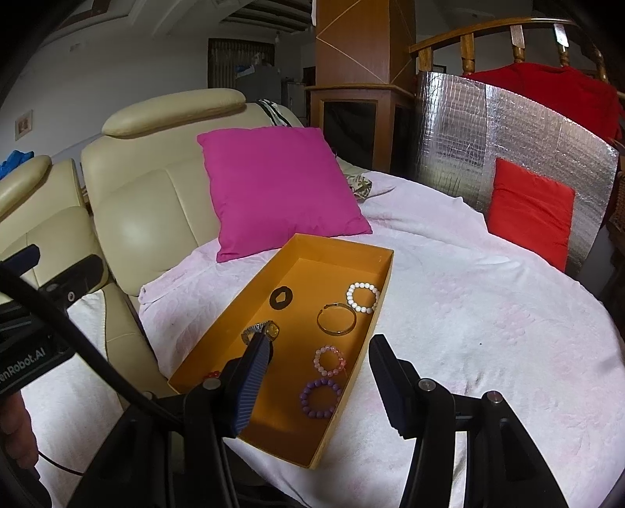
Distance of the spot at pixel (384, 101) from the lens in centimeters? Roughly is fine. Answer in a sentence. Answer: The spot at pixel (384, 101) sits about 75 centimeters away.
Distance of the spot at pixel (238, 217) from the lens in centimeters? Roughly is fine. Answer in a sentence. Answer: The spot at pixel (238, 217) sits about 51 centimeters away.
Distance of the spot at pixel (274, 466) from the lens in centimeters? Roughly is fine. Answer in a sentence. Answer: The spot at pixel (274, 466) sits about 22 centimeters away.
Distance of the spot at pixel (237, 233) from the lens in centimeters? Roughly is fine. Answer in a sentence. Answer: The spot at pixel (237, 233) sits about 51 centimeters away.
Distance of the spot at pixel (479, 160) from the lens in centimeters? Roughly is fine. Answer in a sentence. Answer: The spot at pixel (479, 160) sits about 80 centimeters away.
